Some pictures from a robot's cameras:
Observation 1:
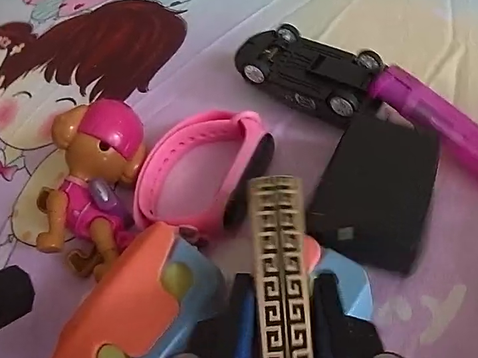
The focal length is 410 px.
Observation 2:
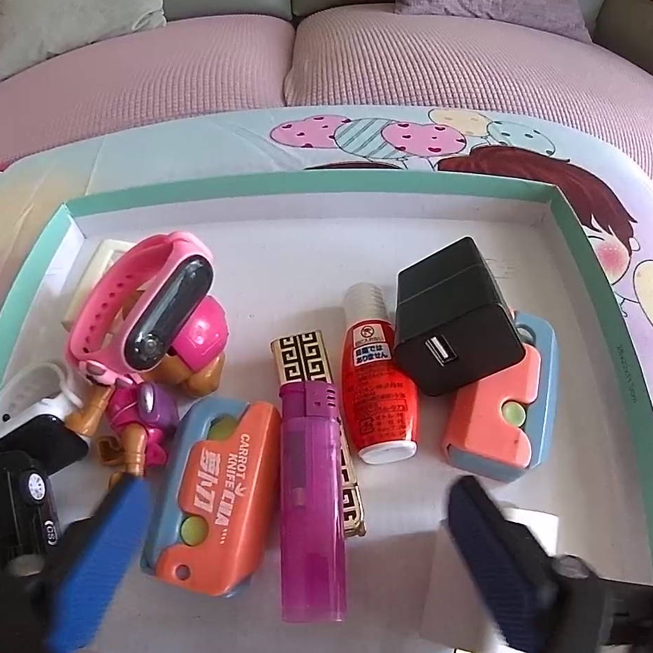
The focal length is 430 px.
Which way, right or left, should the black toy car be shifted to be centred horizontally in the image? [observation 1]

Left.

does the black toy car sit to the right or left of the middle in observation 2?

Left.

